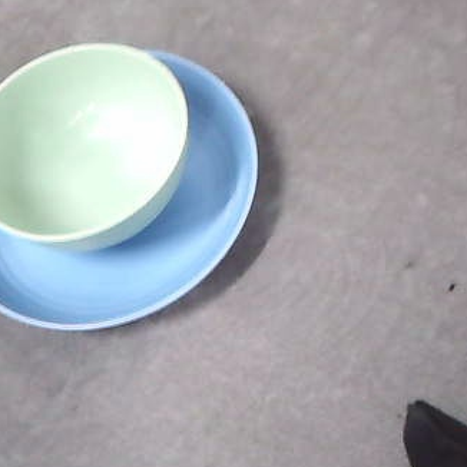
The vertical direction in the picture that takes the blue plate near <43, 285> to the green bowl near <75, 156> is up.
Horizontal centring requires the green bowl near <75, 156> to move toward the right.
From the jaws, the blue plate near <43, 285> is off to the left as seen in the photo.
